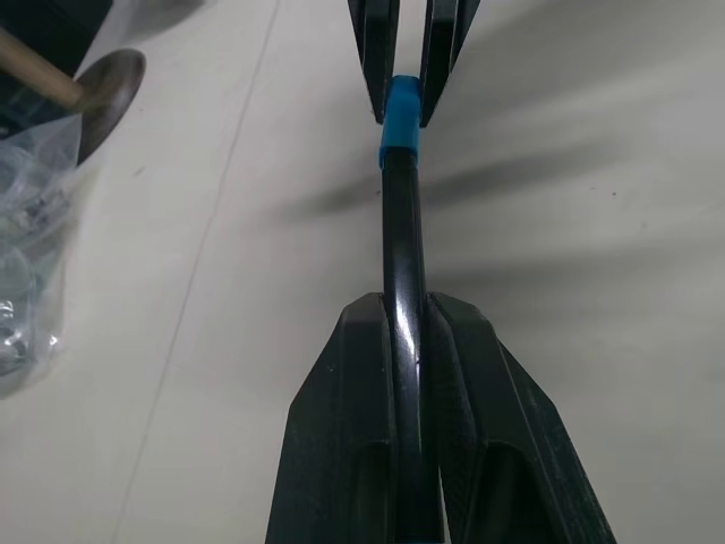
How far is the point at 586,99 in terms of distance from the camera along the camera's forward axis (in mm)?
157

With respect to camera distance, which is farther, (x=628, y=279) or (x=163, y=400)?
(x=163, y=400)

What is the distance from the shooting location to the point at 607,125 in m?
0.149

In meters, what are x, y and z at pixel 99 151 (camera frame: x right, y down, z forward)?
(-0.246, -0.114, 0.416)

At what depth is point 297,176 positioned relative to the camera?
23.2 cm

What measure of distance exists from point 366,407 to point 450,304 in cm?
3.2

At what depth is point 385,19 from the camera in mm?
114

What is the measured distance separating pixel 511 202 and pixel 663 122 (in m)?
0.051

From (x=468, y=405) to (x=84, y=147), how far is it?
18.60 inches

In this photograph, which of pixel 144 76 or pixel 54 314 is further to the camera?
pixel 144 76

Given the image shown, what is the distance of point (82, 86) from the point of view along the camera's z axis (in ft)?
1.493

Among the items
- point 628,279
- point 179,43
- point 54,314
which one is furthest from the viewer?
point 179,43

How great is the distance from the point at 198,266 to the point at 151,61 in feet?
1.017

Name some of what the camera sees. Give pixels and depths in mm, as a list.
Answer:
- black marker (399,228): 103 mm

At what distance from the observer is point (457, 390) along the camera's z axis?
0.067 metres

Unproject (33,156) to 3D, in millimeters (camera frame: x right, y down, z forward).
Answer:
(-261, -92, 352)

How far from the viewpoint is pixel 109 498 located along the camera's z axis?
0.693 ft

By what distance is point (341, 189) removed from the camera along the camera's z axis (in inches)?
8.18
